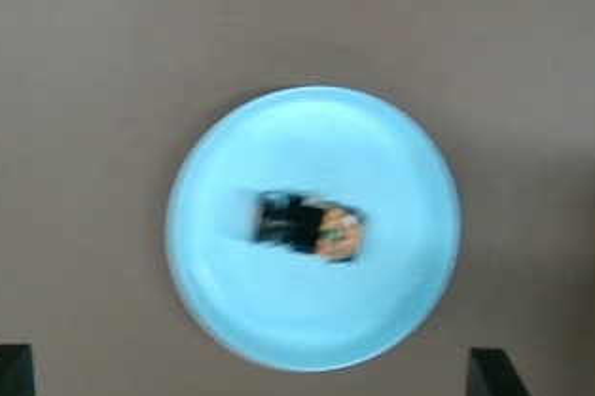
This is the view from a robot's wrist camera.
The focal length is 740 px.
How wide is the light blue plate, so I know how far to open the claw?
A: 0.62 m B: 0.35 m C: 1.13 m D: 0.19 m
D: 0.19 m
